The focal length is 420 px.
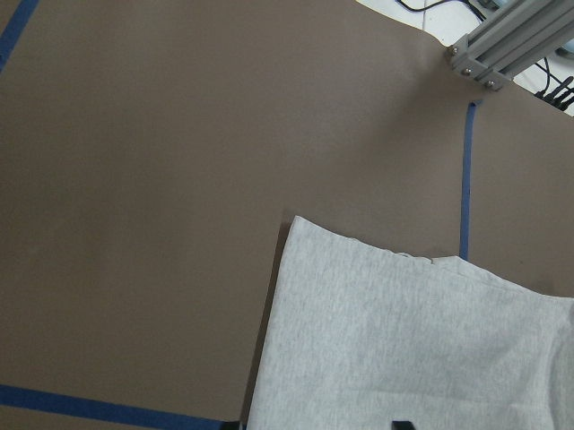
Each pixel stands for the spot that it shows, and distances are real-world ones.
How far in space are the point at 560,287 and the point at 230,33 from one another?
1.328 feet

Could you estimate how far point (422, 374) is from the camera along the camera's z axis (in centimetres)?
33.4

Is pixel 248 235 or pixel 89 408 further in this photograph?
pixel 248 235

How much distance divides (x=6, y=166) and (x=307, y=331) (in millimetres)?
229

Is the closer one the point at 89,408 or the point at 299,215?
the point at 89,408

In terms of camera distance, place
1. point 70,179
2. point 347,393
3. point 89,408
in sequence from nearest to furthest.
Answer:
point 89,408 < point 70,179 < point 347,393

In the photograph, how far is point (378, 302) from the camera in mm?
337

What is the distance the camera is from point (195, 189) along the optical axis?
0.30 m

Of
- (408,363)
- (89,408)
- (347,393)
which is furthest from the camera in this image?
(408,363)

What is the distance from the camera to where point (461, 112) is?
17.23 inches

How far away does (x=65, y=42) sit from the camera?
0.30m

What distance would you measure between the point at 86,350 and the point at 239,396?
0.10m

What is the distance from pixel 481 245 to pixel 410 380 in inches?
5.94

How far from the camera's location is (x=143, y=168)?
0.29 metres

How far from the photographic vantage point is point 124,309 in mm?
266

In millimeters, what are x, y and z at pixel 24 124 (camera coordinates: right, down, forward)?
(-173, -61, 273)

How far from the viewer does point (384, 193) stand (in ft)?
1.22

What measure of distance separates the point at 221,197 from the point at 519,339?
30.2 centimetres

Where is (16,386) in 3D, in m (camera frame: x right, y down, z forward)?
(-0.153, 0.096, 0.234)

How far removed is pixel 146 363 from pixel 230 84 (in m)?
0.22

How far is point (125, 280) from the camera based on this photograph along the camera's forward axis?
27.1 cm

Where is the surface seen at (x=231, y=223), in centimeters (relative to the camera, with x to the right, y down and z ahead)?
(-4.1, 0.5, 30.9)

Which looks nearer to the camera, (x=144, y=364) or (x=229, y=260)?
(x=144, y=364)
